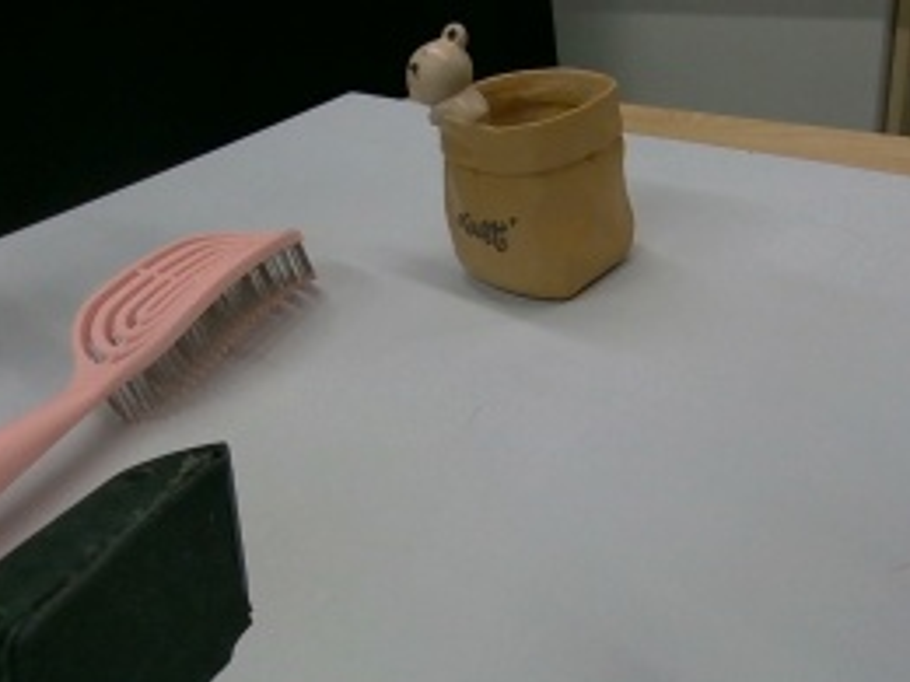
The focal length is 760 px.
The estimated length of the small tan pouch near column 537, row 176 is one hundred six millimetres.
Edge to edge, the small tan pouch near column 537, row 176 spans seventy-five millimetres.
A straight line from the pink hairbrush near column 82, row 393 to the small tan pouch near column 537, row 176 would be one hundred ninety-five millimetres long.
